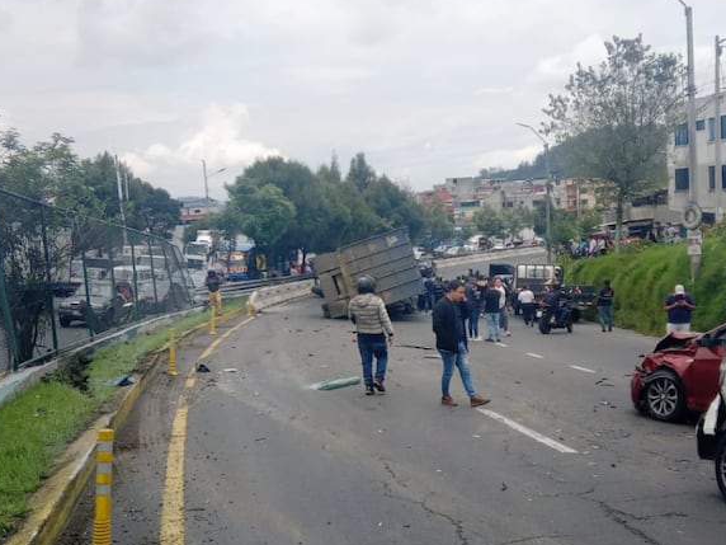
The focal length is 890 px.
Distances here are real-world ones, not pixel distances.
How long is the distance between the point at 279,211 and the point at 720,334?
46207 mm

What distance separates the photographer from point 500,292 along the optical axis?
23.3 m

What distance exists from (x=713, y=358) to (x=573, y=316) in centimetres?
1987

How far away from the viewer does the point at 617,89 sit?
3602cm

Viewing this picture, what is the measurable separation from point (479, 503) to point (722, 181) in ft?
157

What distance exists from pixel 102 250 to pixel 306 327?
1112cm

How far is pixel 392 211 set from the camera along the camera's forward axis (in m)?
74.0

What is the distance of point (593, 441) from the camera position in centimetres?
957

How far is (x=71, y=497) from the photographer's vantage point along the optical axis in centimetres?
742

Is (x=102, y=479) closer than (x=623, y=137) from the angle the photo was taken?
Yes

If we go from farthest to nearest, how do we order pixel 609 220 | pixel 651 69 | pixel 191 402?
1. pixel 609 220
2. pixel 651 69
3. pixel 191 402

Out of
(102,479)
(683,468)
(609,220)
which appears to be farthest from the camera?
(609,220)

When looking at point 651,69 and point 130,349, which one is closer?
point 130,349

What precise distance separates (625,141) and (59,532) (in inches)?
1300

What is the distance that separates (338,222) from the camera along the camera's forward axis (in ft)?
204

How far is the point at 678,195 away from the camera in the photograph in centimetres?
5419

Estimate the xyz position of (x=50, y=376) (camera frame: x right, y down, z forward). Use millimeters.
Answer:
(-4373, 1457, 12637)

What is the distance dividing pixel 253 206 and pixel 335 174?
591 inches

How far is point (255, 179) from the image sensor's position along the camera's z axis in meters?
57.6

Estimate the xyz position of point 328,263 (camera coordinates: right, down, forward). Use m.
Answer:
(-1.19, -0.30, 30.79)

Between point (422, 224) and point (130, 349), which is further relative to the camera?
point (422, 224)

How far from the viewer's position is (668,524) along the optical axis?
6524mm

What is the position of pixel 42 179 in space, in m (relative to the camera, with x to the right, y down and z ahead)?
(-5.66, -1.64, 16.01)
